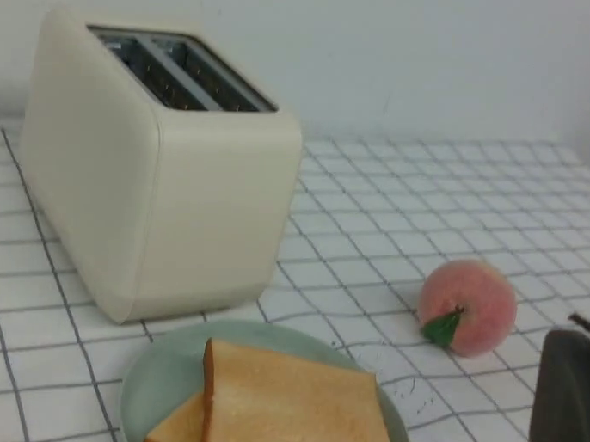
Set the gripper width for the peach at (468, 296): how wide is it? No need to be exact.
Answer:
8 cm
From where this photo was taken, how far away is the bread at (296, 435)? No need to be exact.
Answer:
43 cm
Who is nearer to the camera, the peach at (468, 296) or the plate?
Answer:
The plate
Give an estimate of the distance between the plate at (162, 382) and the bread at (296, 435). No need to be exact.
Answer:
11 cm
